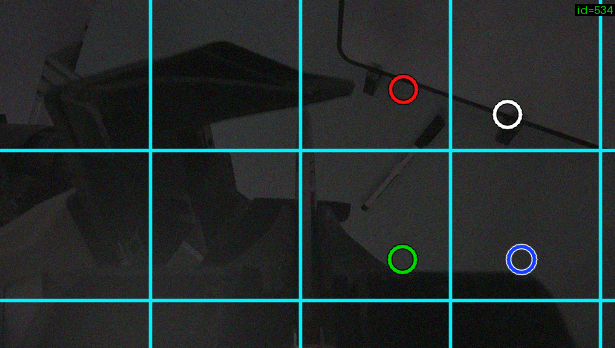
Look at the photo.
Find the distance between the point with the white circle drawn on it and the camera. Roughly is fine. 312mm
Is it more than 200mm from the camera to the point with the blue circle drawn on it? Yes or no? yes
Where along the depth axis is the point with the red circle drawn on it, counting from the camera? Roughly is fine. 366mm
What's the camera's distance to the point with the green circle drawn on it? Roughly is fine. 386mm
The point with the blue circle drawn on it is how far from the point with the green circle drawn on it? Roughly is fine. 127mm
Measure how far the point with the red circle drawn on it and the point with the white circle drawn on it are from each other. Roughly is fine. 112mm
